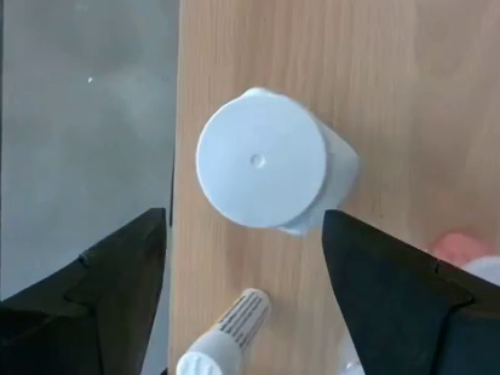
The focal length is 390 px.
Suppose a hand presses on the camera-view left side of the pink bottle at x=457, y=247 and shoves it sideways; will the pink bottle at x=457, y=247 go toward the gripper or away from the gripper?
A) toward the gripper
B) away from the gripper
B
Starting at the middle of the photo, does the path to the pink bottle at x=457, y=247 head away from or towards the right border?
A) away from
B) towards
B
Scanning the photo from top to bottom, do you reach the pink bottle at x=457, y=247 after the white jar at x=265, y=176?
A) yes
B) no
A
